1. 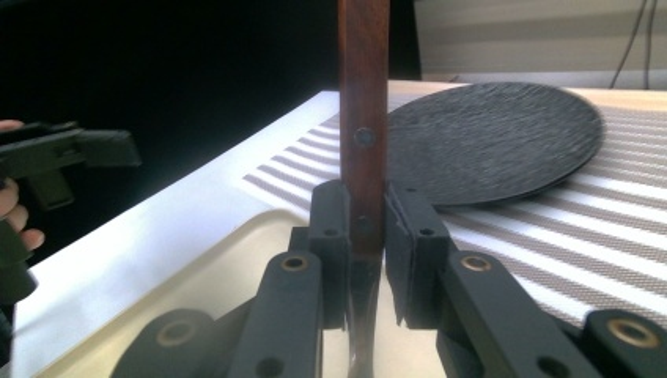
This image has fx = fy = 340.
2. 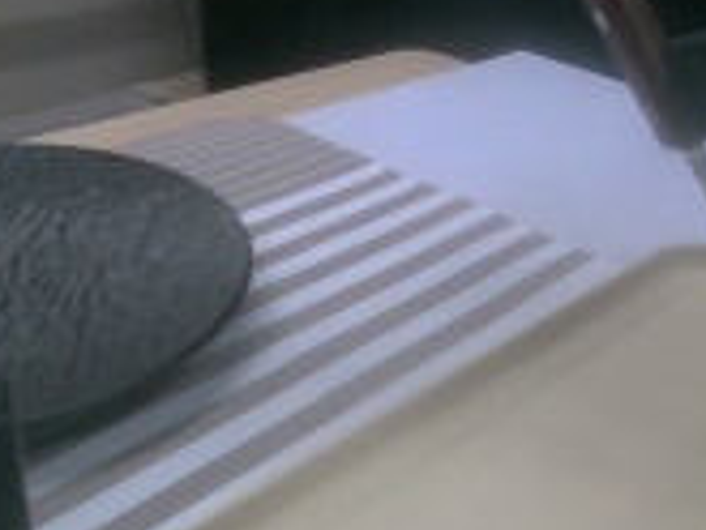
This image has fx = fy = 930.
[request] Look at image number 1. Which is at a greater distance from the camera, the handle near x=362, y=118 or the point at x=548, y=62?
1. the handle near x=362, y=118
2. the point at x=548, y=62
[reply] 2
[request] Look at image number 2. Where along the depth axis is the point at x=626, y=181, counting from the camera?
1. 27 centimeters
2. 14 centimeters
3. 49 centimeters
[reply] 3
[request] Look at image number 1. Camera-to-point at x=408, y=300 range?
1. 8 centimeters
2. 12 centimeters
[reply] 1
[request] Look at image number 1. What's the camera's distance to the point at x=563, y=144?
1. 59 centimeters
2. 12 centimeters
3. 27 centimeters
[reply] 3
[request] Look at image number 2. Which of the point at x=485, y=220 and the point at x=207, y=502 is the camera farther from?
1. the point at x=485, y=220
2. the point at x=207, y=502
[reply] 1
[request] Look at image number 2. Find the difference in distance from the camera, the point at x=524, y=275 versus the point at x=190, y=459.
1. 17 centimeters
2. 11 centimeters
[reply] 2
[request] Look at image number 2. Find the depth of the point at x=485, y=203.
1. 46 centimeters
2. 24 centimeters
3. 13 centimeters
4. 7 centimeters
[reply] 1
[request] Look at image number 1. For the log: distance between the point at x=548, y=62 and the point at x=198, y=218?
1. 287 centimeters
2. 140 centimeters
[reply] 2
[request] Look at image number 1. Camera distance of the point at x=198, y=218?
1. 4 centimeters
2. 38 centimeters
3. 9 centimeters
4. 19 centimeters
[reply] 2
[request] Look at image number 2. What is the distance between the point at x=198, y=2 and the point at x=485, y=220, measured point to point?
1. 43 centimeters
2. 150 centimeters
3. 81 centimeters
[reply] 2
